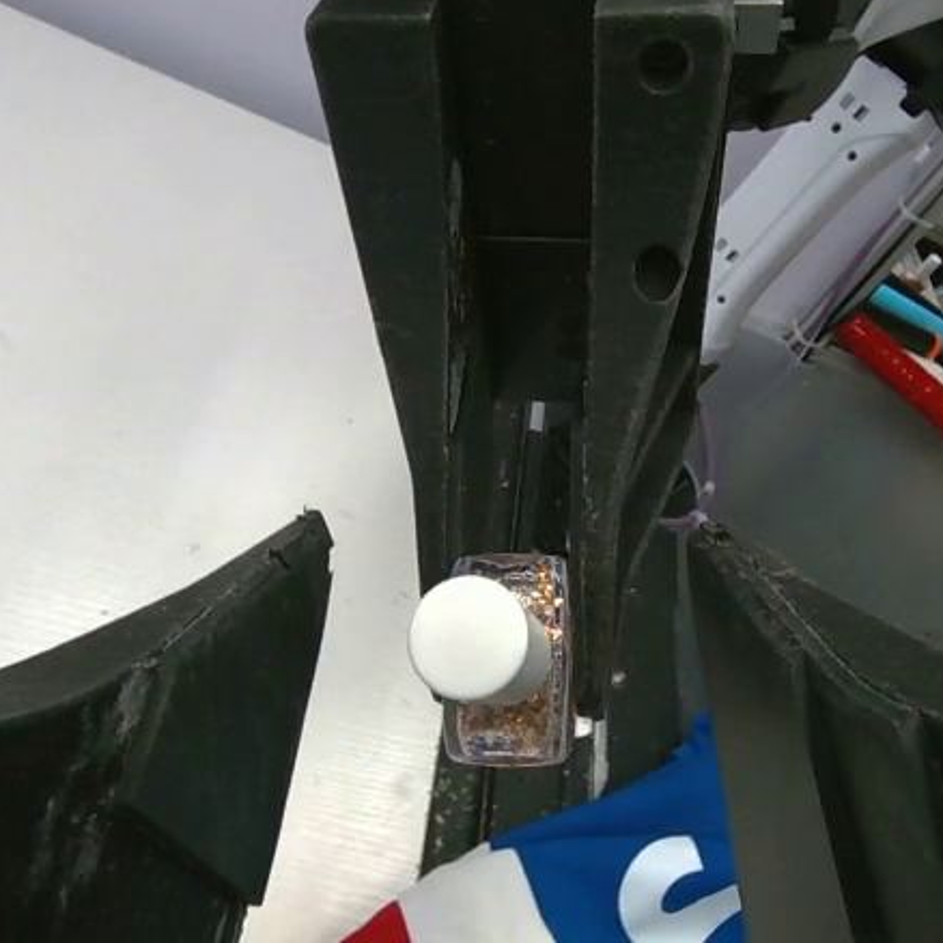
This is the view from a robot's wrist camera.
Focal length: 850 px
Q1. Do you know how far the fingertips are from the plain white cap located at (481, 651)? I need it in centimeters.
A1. 4.7 centimeters in a straight line.

